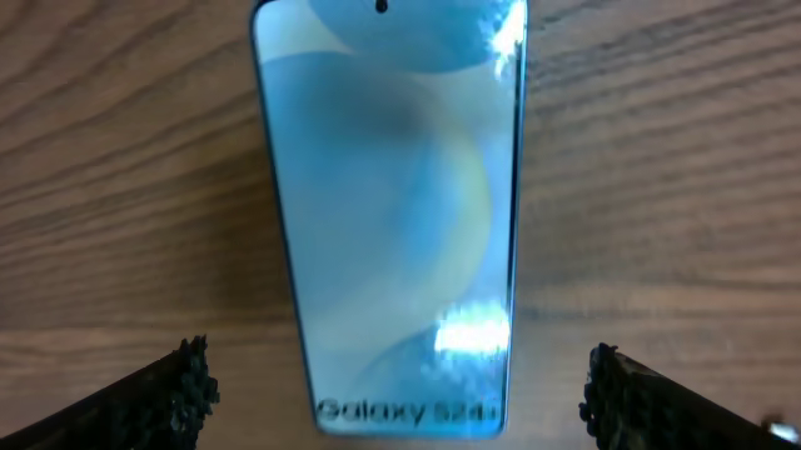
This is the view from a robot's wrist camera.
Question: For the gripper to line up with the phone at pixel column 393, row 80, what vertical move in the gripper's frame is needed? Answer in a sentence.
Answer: In the end effector frame, the vertical misalignment between the approach axis and the phone is 2.3 inches up.

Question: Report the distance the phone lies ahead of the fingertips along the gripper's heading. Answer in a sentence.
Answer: Projected onto the approach axis, the distance from the fingertips to the phone comes to 1.9 inches.

